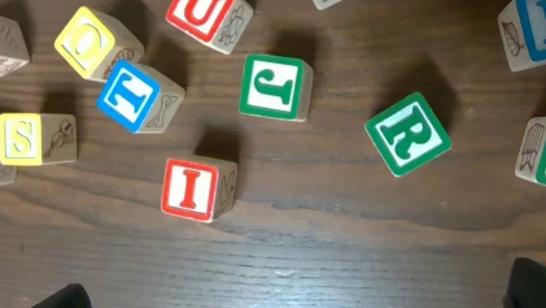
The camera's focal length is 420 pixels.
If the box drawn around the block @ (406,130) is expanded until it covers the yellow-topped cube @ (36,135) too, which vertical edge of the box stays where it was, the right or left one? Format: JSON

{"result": "right"}

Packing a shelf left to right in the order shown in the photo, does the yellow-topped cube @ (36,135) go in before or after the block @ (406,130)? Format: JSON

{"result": "before"}

